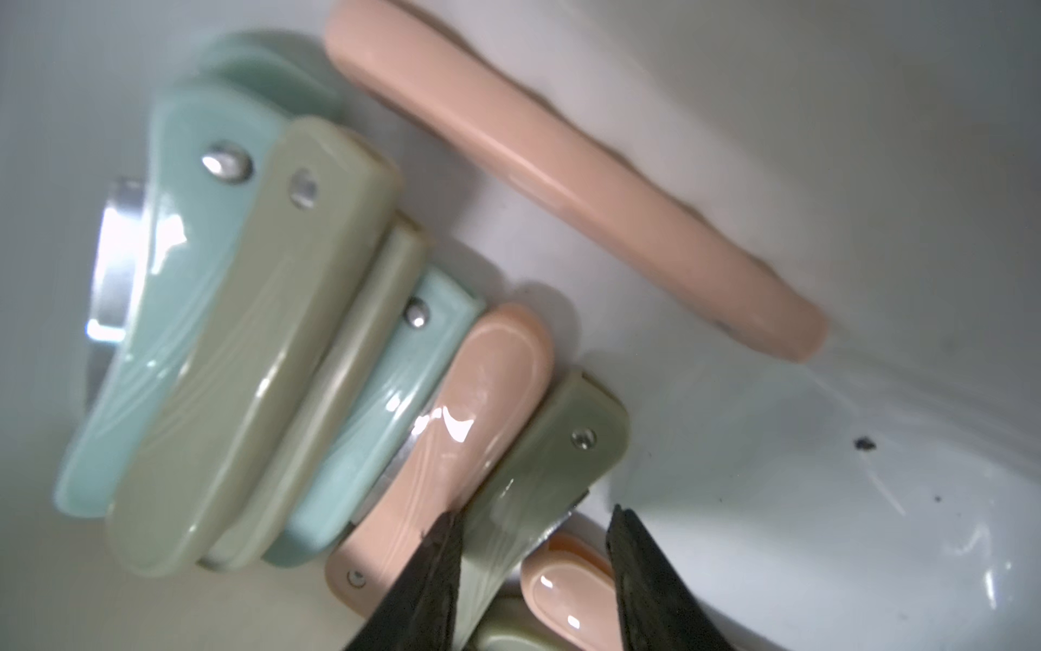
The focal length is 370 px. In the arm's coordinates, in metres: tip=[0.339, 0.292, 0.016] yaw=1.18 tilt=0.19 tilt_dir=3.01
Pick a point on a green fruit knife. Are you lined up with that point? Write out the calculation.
Green fruit knife: at (541, 451)
Going straight down, the gripper lands at: (531, 520)
Offset right in the picture ≈ 0.002 m
Offset up in the picture ≈ 0.019 m
Picture right, in the arm's axes = (cos(yaw), sin(yaw)) = (cos(1.18), sin(1.18)) = (0.381, 0.925)
Picture up, in the arm's axes = (-sin(yaw), cos(yaw)) = (-0.925, 0.381)
Move = offset right × picture right + offset up × picture up = 0.002 × (0.381, 0.925) + 0.019 × (-0.925, 0.381) = (-0.017, 0.009) m
Target = tip + move = (0.339, 0.292) + (-0.017, 0.009) = (0.322, 0.301) m
Distance to move = √((-0.017)² + 0.009²) = 0.019 m
Lined up (within 0.02 m)? 0.019 < 0.02, so yes
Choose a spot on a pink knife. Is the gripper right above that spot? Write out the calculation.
Pink knife: at (484, 383)
Going straight down, the gripper lands at: (531, 520)
Offset right in the picture ≈ -0.011 m
Offset up in the picture ≈ 0.038 m
Picture right, in the arm's axes = (cos(yaw), sin(yaw)) = (cos(1.18), sin(1.18)) = (0.381, 0.925)
Picture up, in the arm's axes = (-sin(yaw), cos(yaw)) = (-0.925, 0.381)
Move = offset right × picture right + offset up × picture up = -0.011 × (0.381, 0.925) + 0.038 × (-0.925, 0.381) = (-0.039, 0.004) m
Target = tip + move = (0.339, 0.292) + (-0.039, 0.004) = (0.300, 0.296) m
Distance to move = √((-0.039)² + 0.004²) = 0.039 m
Lined up (within 0.02 m)? 0.039 ≥ 0.02, so no
